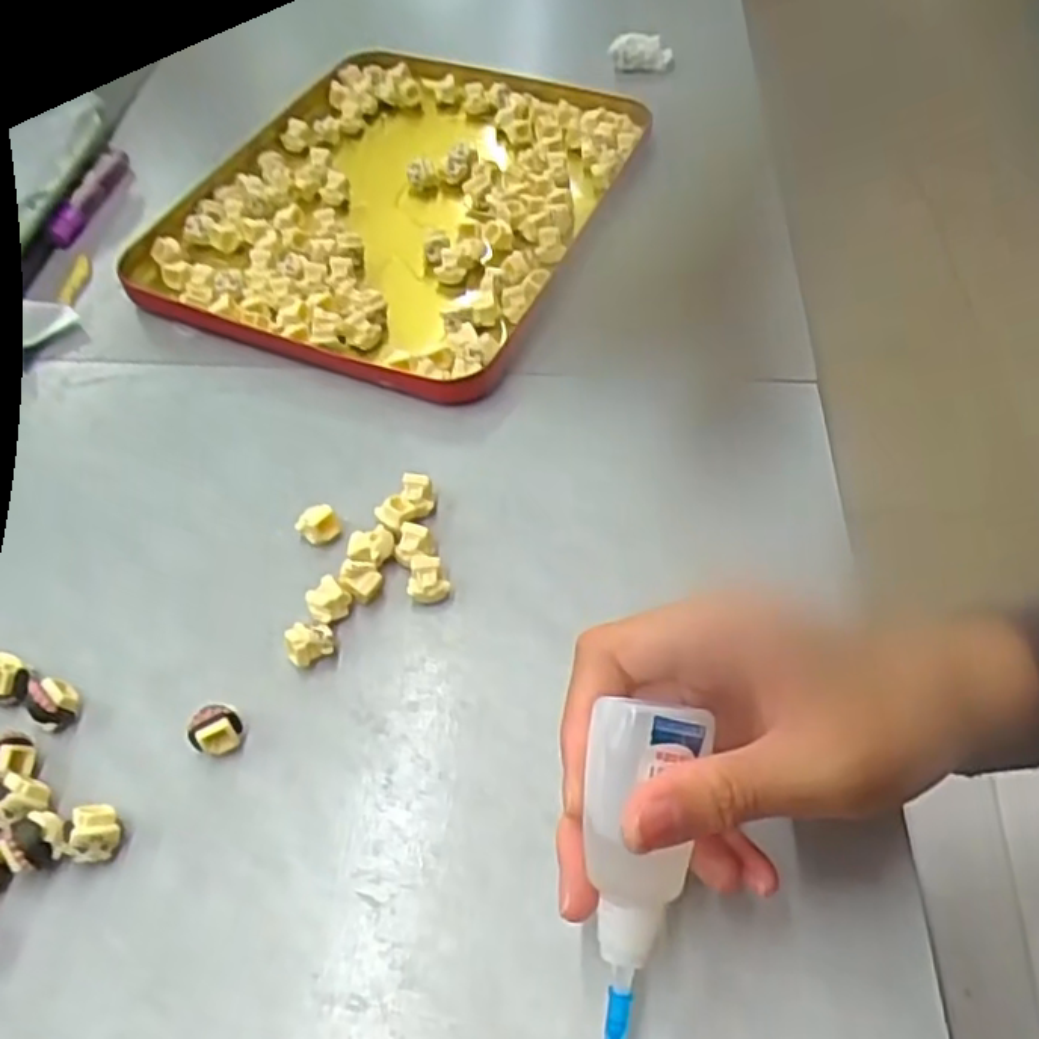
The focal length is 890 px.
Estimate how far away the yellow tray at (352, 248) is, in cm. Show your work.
Edge pixels: (119, 278), (649, 116)
Real size ≈ 29.7 cm
Size in the image = √((649 − 119)² + (278 − 116)²) = 554 px
Distance from the camera = focal length × real size / size in the image = 890 × 29.7 / 554 = 47.7 cm
